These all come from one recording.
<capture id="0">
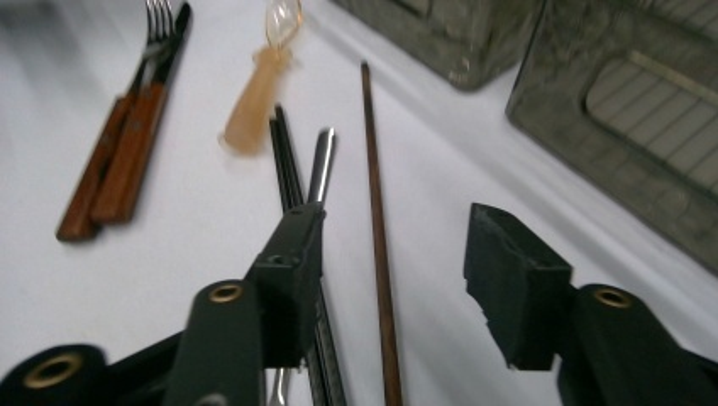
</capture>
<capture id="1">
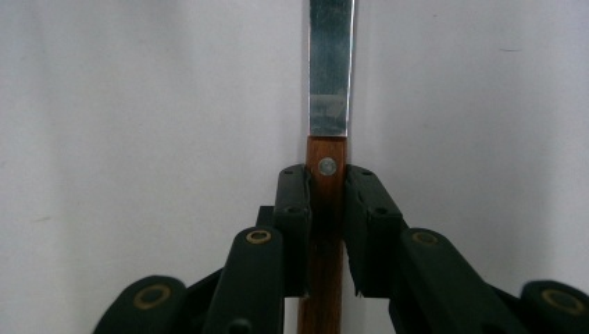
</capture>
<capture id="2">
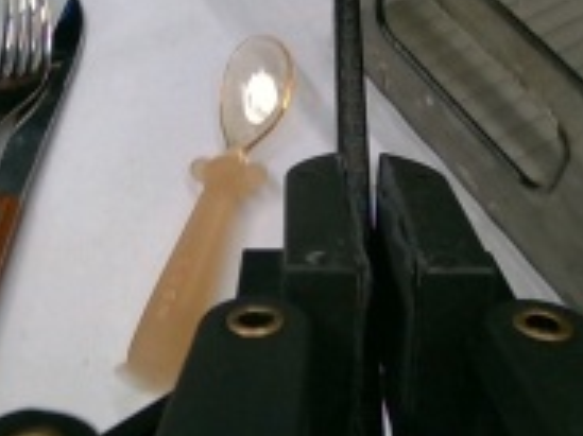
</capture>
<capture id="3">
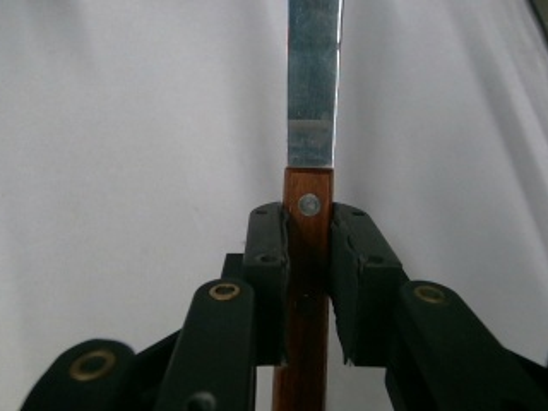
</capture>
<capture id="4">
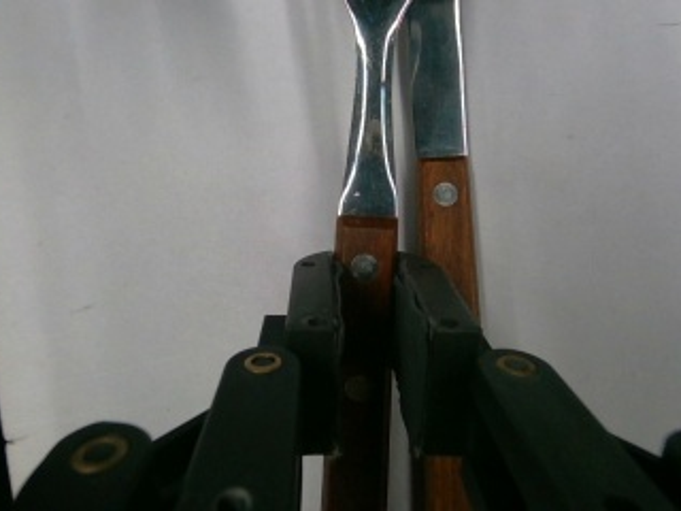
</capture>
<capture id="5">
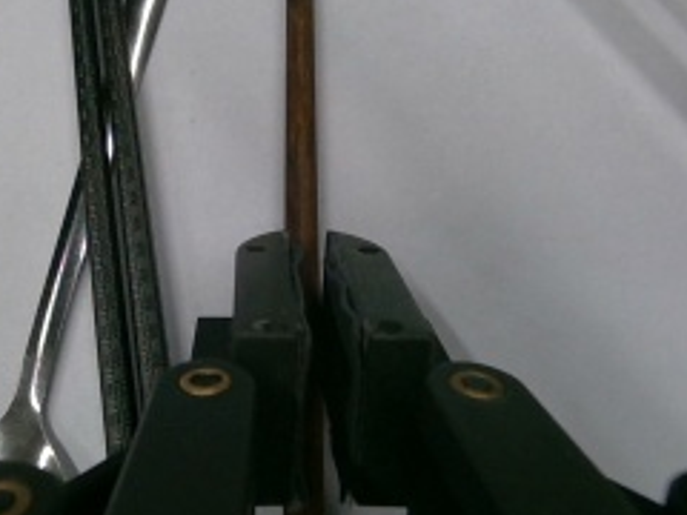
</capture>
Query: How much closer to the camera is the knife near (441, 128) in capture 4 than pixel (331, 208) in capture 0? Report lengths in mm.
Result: 59 millimetres
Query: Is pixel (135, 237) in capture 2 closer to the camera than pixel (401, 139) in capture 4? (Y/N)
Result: N
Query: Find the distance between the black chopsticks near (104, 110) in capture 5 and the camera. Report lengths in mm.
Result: About 113 millimetres
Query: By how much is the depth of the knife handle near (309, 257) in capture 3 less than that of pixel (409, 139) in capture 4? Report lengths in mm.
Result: 33 millimetres
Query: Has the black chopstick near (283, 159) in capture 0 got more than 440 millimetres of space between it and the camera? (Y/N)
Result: N
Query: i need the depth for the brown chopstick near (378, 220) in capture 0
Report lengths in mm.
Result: About 170 millimetres
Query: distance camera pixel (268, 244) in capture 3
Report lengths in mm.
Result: About 78 millimetres
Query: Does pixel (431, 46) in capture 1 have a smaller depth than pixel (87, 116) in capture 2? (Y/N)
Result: Y
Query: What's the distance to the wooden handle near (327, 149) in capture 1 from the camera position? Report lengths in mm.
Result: About 88 millimetres
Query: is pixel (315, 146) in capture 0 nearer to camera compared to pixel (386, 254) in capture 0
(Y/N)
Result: N
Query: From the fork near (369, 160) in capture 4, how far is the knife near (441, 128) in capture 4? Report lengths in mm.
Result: About 33 millimetres
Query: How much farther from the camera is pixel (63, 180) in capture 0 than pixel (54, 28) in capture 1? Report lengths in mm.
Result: 111 millimetres
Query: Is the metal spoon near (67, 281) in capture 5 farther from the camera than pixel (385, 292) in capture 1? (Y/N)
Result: Y
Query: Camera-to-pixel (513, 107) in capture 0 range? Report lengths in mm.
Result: About 183 millimetres
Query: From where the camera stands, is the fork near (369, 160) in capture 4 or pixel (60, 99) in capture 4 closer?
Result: The fork near (369, 160) in capture 4
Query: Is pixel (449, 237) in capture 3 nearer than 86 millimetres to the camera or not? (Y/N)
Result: N
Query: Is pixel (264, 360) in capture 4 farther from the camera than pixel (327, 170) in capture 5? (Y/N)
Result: N
